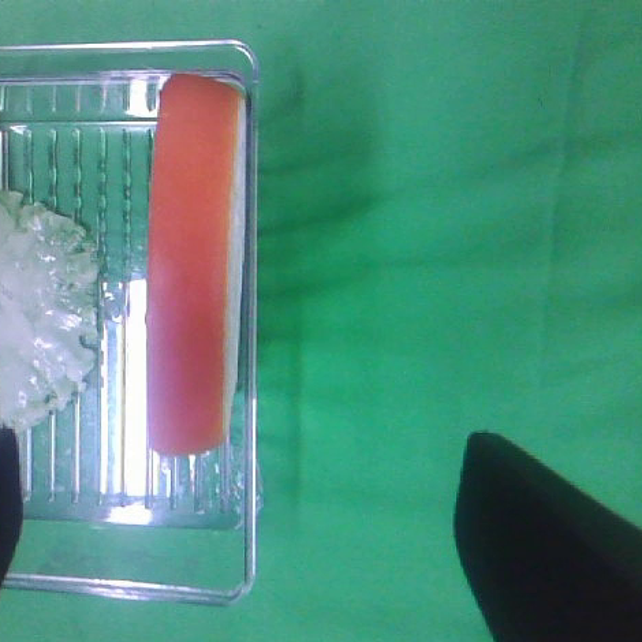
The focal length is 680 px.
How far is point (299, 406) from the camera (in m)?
0.286
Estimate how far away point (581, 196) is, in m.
0.271
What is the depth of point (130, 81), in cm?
29.1
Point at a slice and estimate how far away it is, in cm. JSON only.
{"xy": [197, 178], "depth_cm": 16.3}
